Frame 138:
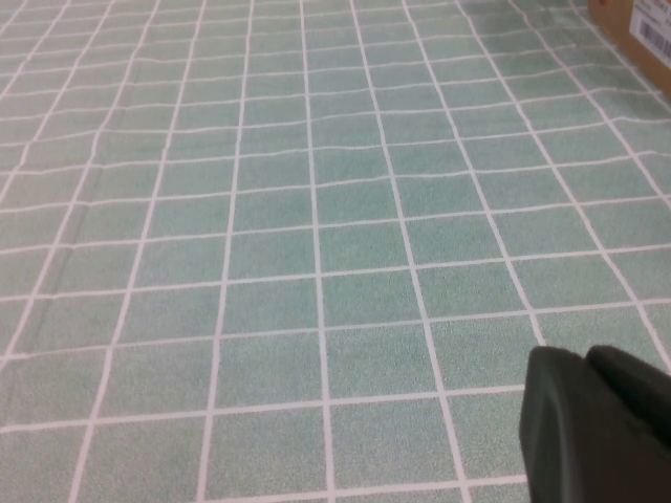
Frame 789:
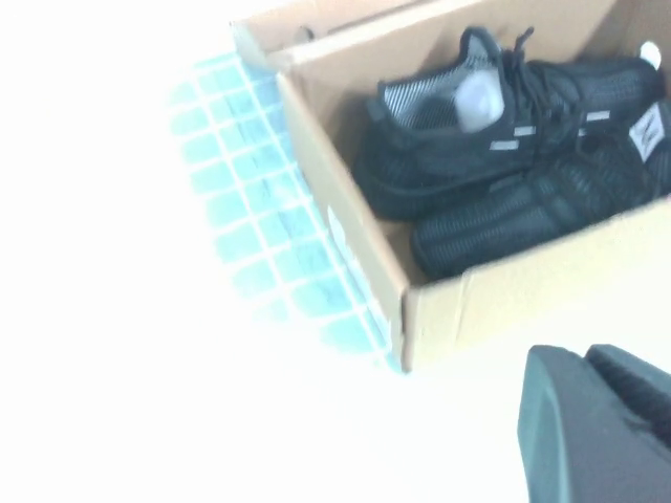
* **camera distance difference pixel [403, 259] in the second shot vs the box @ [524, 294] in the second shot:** 73 mm.
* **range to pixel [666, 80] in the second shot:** 533 mm.
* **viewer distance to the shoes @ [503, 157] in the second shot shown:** 487 mm.
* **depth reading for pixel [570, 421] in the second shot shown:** 76 mm.
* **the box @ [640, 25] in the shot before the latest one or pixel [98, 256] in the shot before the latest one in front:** Pixel [98, 256] in the shot before the latest one.
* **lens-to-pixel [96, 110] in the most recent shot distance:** 651 mm.
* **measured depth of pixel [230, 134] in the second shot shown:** 614 mm.
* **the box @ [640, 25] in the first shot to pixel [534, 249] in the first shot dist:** 244 mm.
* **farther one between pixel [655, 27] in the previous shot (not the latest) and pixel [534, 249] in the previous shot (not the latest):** Pixel [655, 27] in the previous shot (not the latest).
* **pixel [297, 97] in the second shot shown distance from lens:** 448 mm.
